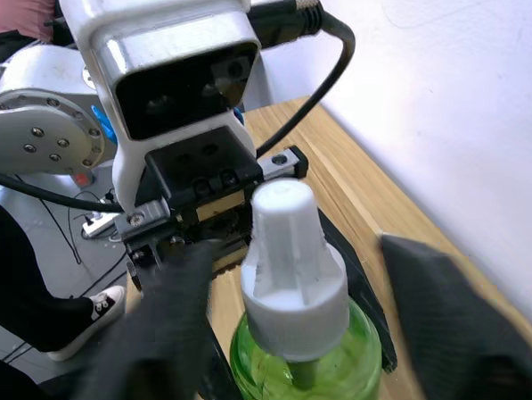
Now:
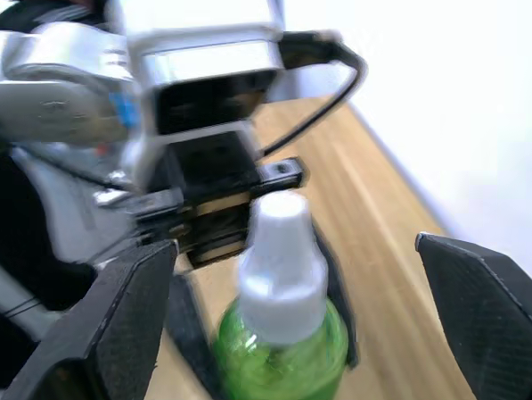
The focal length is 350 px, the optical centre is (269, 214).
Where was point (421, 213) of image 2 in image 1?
[406, 202]
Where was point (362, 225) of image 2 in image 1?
[348, 222]
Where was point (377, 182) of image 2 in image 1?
[358, 177]
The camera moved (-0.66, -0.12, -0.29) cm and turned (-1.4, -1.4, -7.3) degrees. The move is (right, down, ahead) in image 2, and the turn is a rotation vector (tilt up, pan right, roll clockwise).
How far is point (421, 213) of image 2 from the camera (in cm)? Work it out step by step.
Same point in image 1: (406, 202)
Lens distortion: small
Corrected for the turn = (406, 202) rotated by (1.4, 1.4, 7.3) degrees = (417, 212)
Shift in x = 417 − 421 = -4 px, too small to triangulate
Depth ≈ 35.4 cm
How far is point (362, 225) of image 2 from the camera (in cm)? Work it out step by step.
Same point in image 1: (348, 222)
Lens distortion: small
Corrected for the turn = (348, 222) rotated by (1.4, 1.4, 7.3) degrees = (356, 224)
Shift in x = 356 − 362 = -6 px, too small to triangulate
Depth ≈ 35.1 cm
